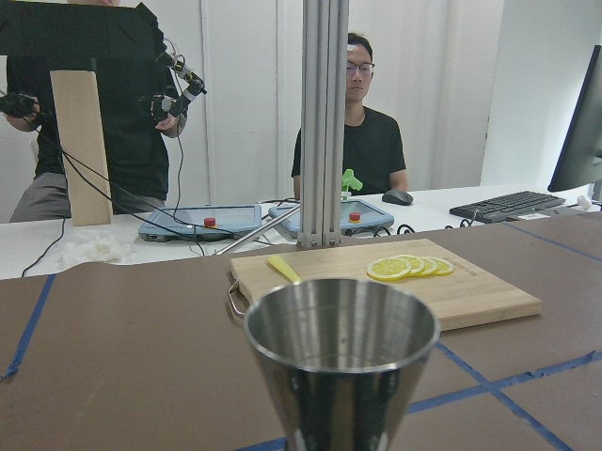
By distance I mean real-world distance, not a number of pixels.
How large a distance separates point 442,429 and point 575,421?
0.363 feet

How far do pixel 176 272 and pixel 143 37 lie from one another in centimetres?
74.8

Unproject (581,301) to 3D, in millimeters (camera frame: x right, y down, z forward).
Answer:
(355, 93, 552)

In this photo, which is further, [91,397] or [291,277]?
[291,277]

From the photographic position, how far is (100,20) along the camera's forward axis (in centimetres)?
104.8

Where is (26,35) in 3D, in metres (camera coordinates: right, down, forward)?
(-0.639, -0.449, 1.010)

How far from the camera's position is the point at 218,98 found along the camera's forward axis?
2.46 m

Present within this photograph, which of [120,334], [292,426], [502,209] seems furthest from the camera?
[502,209]

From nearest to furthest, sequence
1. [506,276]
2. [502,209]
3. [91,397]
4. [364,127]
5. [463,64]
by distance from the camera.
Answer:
[91,397] → [506,276] → [502,209] → [364,127] → [463,64]

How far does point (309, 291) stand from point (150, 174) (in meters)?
1.40

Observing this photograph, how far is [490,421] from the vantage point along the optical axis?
34.8 centimetres

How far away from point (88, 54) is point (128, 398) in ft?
3.18

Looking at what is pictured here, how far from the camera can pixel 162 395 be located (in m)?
0.37

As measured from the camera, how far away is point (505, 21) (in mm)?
2191

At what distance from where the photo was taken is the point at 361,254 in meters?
0.65

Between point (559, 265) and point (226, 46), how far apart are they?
85.60 inches

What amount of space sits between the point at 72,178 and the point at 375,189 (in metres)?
1.15

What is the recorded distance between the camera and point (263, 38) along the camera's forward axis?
8.034 feet

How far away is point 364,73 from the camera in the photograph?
1720 millimetres

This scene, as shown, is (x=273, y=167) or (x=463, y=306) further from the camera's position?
(x=273, y=167)

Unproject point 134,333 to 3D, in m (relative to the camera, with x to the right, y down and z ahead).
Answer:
(-0.179, 0.113, 0.469)

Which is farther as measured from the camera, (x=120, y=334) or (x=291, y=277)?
(x=291, y=277)

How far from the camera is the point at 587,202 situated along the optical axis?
4.529ft
